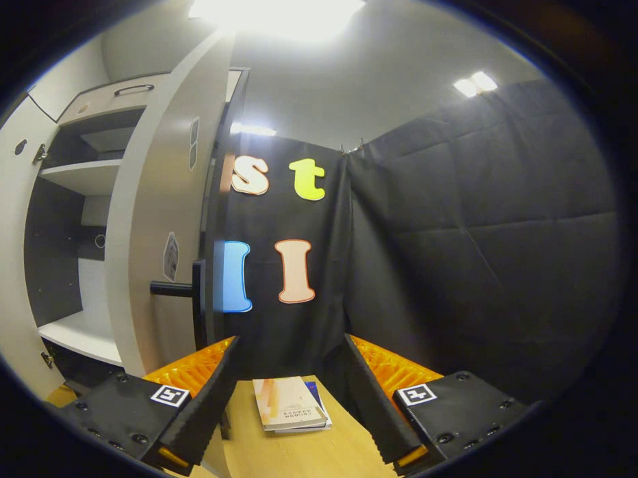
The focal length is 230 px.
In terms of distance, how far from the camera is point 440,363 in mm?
538

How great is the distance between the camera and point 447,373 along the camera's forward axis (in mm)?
499

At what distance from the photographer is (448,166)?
62.7cm

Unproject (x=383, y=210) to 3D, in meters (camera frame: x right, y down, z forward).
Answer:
(0.277, -0.137, 0.895)

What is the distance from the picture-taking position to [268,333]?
0.773 meters

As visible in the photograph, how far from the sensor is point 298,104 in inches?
44.09

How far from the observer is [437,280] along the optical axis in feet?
2.073

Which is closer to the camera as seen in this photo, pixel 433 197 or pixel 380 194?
pixel 433 197

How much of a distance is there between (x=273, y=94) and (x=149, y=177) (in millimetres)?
1431

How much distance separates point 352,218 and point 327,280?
1.204ft

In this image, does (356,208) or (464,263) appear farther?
(356,208)

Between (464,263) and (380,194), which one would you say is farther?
(380,194)

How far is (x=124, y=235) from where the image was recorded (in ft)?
0.232

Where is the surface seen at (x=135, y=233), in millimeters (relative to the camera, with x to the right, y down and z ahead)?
(-90, -4, 78)

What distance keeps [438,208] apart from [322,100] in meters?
1.032

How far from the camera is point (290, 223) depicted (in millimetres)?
933

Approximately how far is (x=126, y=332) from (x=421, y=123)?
1065 mm

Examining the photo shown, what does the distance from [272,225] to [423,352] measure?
0.825 metres

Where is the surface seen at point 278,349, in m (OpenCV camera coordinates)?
(-0.155, 0.526, 0.788)

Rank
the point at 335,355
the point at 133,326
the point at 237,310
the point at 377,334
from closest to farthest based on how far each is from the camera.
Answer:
the point at 133,326 < the point at 237,310 < the point at 377,334 < the point at 335,355

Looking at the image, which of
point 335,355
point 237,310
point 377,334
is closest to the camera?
point 237,310

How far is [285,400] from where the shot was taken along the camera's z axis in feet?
1.500

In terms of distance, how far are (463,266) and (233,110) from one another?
746 mm
